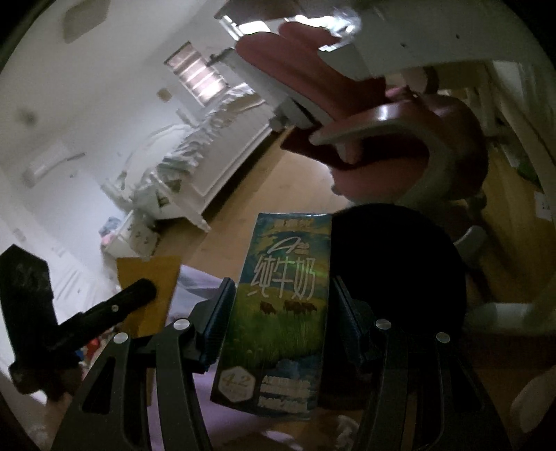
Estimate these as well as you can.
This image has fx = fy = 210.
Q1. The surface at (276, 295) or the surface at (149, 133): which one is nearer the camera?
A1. Closer: the surface at (276, 295)

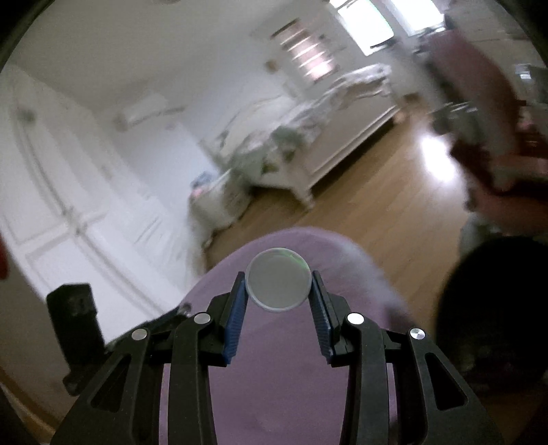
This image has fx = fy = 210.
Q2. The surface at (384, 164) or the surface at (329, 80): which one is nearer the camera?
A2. Closer: the surface at (384, 164)

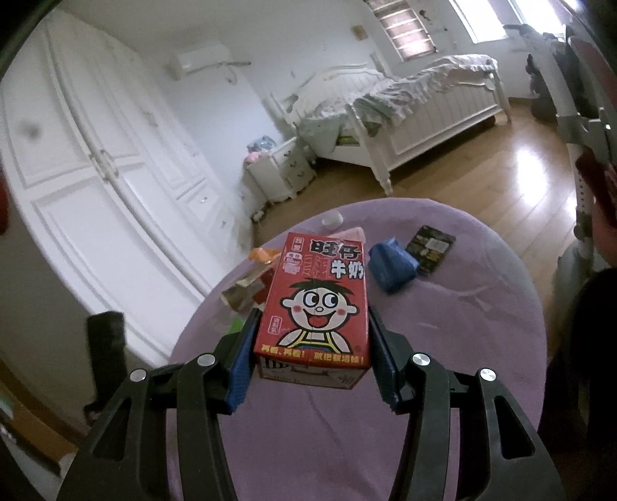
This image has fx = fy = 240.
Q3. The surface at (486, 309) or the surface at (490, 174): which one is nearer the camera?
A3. Closer: the surface at (486, 309)

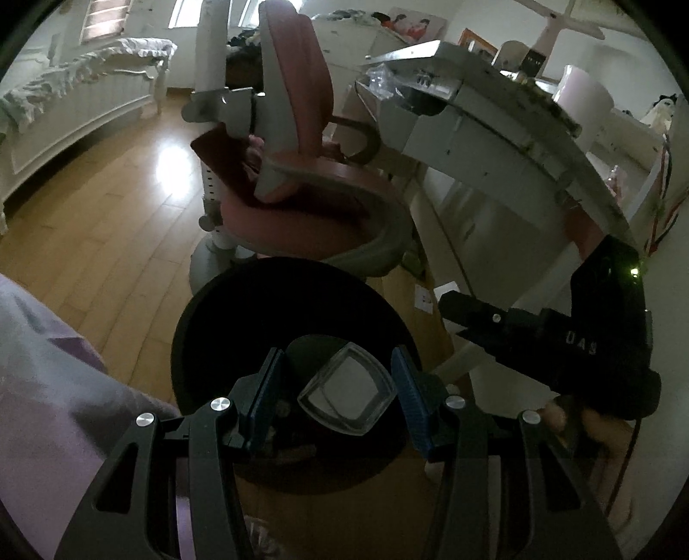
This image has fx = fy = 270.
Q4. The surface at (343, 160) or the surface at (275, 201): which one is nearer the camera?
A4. Closer: the surface at (275, 201)

